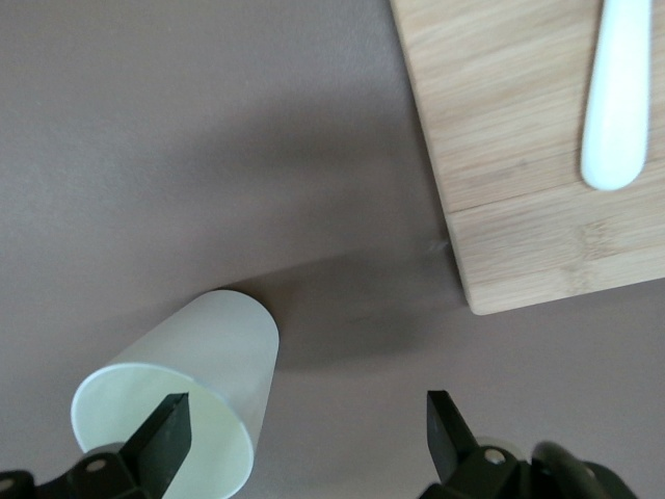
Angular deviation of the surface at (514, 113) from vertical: 89°
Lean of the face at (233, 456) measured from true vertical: 19°
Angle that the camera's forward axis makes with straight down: 22°
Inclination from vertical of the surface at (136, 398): 12°
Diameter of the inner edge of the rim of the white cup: 2.7 inches
